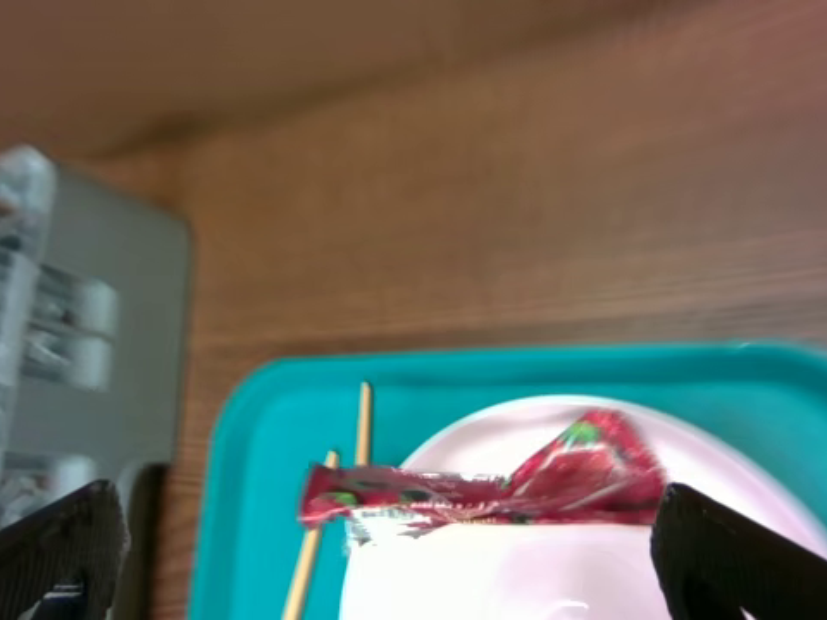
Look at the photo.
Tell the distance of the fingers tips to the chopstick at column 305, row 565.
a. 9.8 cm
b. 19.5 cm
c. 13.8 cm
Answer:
b
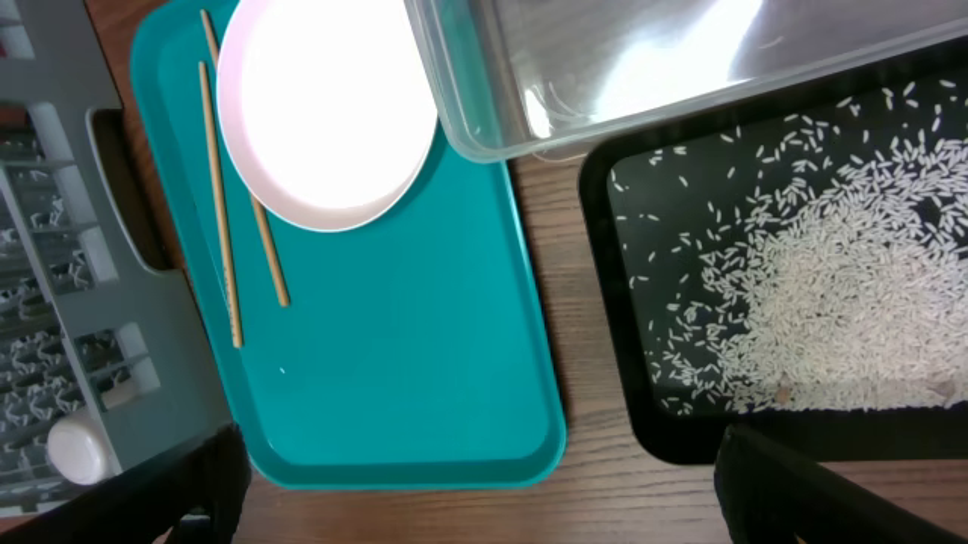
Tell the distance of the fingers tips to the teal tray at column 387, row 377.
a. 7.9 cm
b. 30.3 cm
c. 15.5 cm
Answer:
b
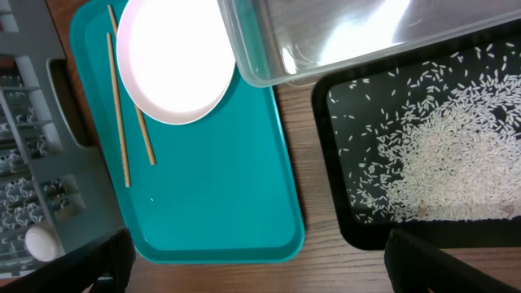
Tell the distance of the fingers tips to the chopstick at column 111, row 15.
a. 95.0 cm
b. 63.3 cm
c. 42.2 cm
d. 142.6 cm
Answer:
c
